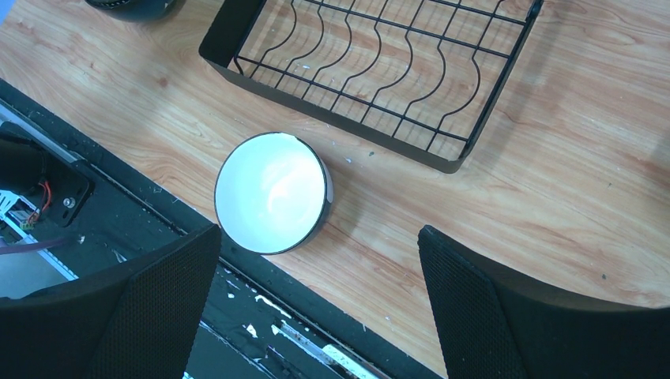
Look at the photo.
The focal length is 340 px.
To reach the white bowl at <272, 193>, the hand has to go left.
The along-axis distance from the fingertips to the white bowl at <272, 193> works out to 14.6cm.
